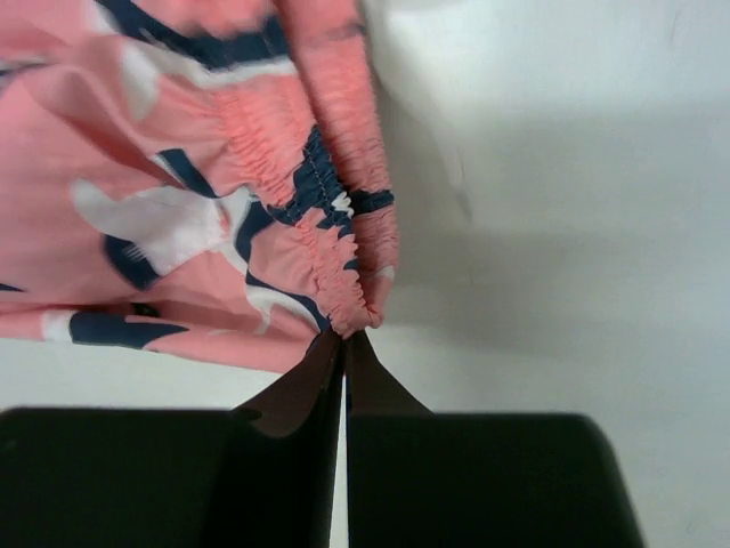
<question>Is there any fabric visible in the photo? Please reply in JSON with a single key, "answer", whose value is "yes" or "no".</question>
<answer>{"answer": "yes"}</answer>
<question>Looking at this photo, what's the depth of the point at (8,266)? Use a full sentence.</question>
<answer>Along the camera's viewing axis, the point at (8,266) is 16.9 cm out.</answer>
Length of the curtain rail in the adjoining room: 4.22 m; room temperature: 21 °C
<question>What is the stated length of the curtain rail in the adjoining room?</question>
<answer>The stated length of the curtain rail is 4.22 m.</answer>
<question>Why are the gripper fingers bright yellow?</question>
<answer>They are not yellow; they are black.</answer>
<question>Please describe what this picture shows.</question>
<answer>A dark two-fingered gripper is at the gathered edge of a pink patterned piece of fabric with navy and white shapes, which lies on a pale surface.</answer>
